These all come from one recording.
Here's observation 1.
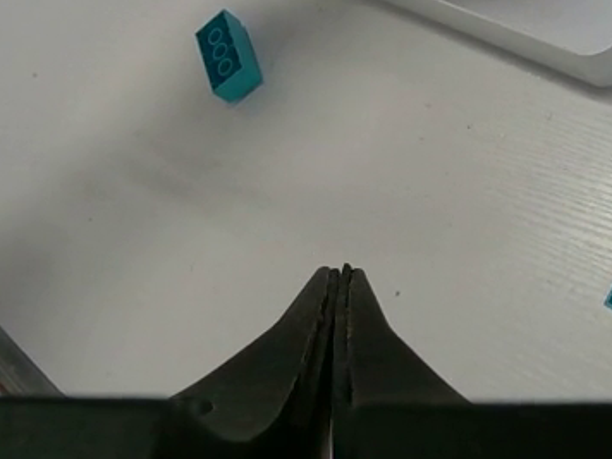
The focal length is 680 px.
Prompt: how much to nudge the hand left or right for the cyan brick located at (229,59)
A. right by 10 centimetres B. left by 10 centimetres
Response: B. left by 10 centimetres

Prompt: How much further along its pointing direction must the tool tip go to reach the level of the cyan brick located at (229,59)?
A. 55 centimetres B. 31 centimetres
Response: B. 31 centimetres

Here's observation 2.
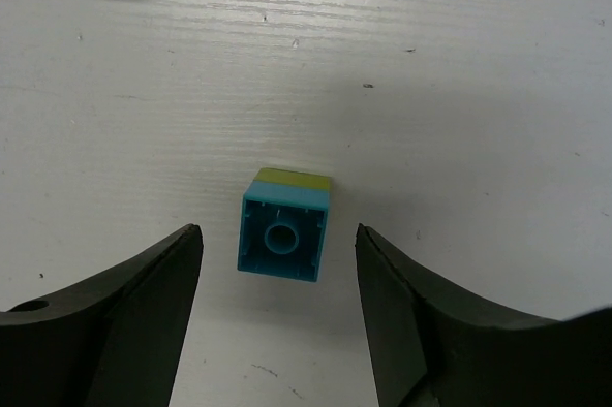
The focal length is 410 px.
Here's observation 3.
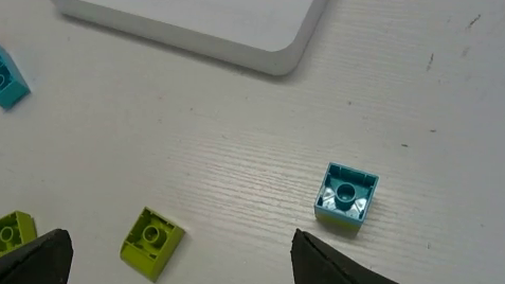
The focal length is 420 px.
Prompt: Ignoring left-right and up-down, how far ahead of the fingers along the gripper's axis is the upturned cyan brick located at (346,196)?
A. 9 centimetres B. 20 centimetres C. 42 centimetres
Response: A. 9 centimetres

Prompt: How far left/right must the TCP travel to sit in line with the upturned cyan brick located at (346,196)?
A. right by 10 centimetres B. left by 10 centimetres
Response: A. right by 10 centimetres

